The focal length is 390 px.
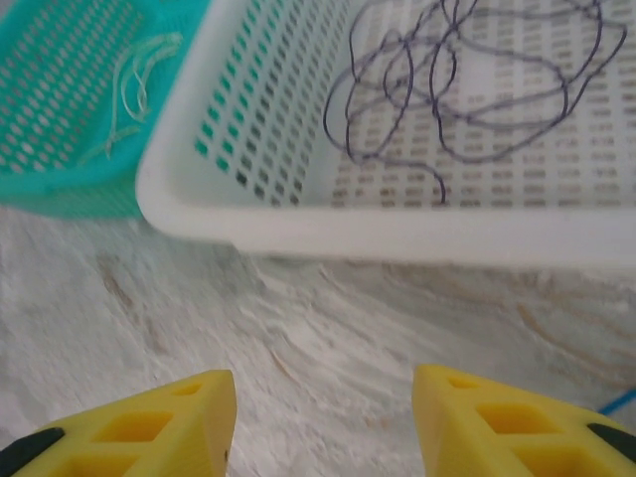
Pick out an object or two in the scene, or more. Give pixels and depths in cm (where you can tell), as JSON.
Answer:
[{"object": "marbled table", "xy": [298, 327], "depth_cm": 22.6}, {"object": "dark purple cable", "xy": [447, 89]}]

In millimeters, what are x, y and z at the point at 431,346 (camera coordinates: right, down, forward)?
(57, 54, 195)

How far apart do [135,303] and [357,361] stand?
172mm

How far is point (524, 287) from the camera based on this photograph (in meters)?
0.191

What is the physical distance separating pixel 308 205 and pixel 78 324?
203 millimetres

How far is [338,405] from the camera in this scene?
19.9 cm

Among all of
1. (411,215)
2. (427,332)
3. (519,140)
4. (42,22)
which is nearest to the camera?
(411,215)

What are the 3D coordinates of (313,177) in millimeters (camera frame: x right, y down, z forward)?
(-4, -40, 253)

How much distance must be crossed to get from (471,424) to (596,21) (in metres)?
0.277

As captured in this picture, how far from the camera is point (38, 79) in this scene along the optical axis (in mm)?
359

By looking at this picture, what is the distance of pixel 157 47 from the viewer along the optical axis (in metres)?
0.421

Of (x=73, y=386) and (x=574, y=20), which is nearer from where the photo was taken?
(x=574, y=20)

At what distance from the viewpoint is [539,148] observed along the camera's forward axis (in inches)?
8.36

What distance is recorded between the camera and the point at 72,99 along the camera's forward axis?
0.383 metres

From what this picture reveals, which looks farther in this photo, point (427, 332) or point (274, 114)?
point (274, 114)

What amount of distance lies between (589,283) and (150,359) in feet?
0.841

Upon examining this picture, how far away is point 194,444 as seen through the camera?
6.7 centimetres

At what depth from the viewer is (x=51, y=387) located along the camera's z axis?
0.903 feet
